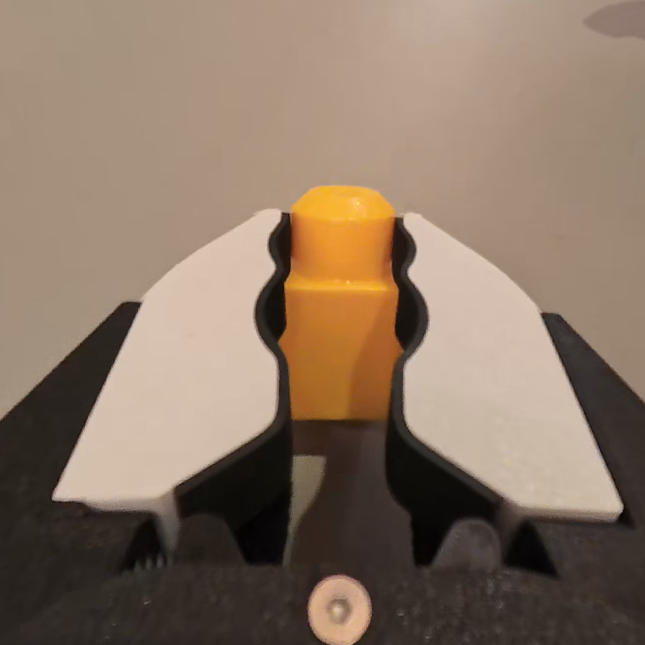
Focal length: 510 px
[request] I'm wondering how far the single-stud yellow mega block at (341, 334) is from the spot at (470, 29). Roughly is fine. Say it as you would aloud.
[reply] Eighteen centimetres
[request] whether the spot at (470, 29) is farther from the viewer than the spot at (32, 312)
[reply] Yes
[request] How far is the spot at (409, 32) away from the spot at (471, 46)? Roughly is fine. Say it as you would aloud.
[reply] Three centimetres
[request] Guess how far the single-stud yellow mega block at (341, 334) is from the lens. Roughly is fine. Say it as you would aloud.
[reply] Thirteen centimetres
